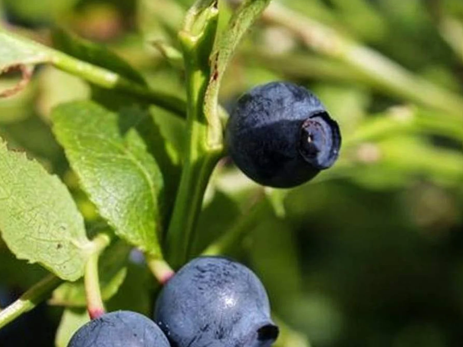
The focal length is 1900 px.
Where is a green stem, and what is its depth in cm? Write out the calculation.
Position in the image: (190, 163)
Opposite edges: (182, 263), (189, 36)
Size in pixels = √((189 - 182)² + (263 - 36)²) = 227 px
Real size ≈ 1.6 cm
Distance from the camera = focal length · real size / size in pixels = 1900 · 1.6 / 227 = 13.4 cm
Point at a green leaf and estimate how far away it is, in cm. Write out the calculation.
Position in the image: (115, 167)
Opposite edges: (82, 102), (160, 256)
Size in pixels = √((160 - 82)² + (256 - 102)²) = 173 px
Real size ≈ 1.3 cm
Distance from the camera = focal length · real size / size in pixels = 1900 · 1.3 / 173 = 14.3 cm
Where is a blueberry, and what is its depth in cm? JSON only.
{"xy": [216, 315], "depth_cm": 12.8}
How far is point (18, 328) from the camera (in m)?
0.16
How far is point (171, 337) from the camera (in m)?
0.13
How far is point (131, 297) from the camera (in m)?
0.14
